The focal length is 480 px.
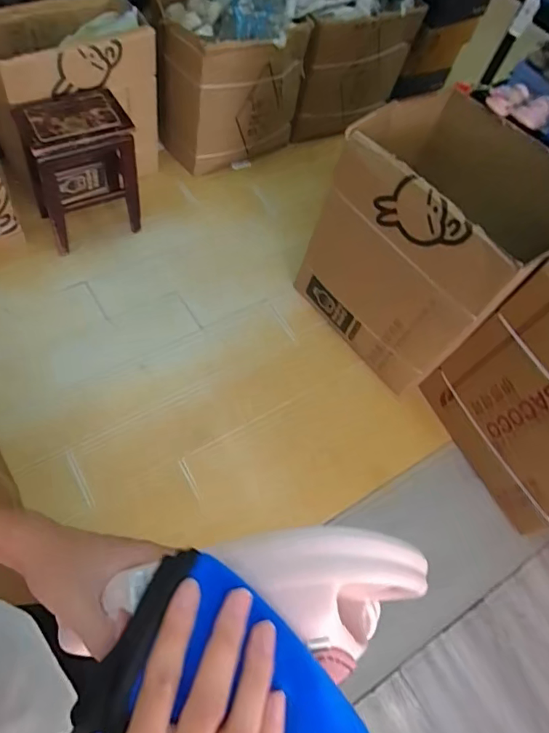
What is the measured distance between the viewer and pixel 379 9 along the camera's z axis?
2.075 m

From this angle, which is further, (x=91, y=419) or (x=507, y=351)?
(x=91, y=419)

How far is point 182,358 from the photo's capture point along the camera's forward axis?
1848mm

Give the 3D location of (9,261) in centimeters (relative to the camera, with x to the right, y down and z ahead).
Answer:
(-111.4, -44.1, 188.8)

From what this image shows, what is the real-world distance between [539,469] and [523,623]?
47.3 cm

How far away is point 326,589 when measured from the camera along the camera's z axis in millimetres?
301

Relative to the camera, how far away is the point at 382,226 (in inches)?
61.06

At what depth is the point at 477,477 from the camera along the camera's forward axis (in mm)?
1783

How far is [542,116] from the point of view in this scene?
156.0 cm

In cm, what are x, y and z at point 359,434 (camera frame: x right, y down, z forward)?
(30.6, 25.0, 187.0)

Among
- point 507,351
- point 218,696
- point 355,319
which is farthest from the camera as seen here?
point 355,319

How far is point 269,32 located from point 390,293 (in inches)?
47.02

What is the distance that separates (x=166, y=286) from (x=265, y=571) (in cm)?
179.5

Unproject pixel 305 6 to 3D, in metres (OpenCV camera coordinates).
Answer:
(0.114, -1.487, 1.969)

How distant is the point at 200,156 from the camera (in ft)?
7.504

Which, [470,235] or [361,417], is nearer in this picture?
[470,235]

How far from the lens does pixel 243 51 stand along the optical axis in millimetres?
1850

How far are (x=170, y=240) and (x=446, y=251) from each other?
120.5 cm

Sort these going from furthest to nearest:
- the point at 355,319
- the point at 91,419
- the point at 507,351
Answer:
the point at 355,319, the point at 91,419, the point at 507,351

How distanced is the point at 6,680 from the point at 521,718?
4.966 feet

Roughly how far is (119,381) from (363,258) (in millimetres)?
993

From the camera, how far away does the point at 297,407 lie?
173.1 cm
